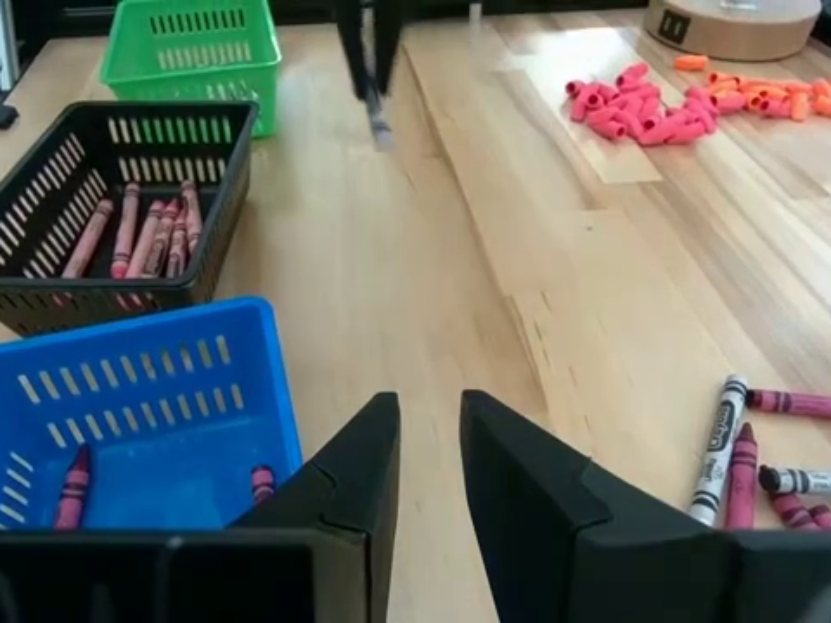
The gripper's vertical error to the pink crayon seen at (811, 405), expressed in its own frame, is 63 millimeters down.
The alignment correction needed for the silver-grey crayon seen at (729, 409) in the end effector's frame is 133 millimeters to the right and 62 millimeters down.
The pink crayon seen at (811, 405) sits 213 millimeters from the gripper's fingertips.
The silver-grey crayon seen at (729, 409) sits 183 millimeters from the gripper's fingertips.
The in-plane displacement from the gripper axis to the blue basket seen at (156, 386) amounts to 98 millimeters to the left and 46 millimeters down.
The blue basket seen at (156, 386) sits 145 millimeters from the gripper's fingertips.
